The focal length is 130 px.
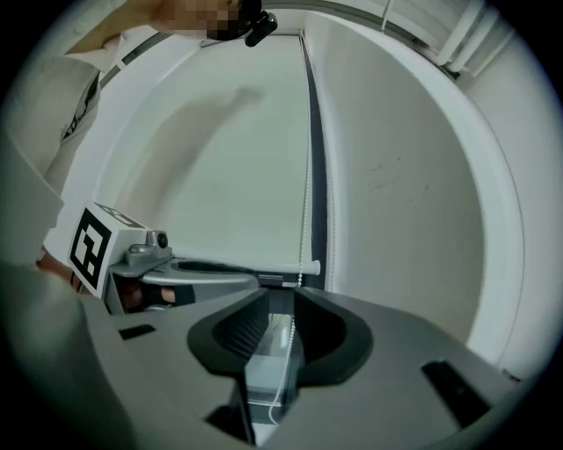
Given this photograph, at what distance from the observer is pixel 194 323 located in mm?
45

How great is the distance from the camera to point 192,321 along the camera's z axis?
47mm

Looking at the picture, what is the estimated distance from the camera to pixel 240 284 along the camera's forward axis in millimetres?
112
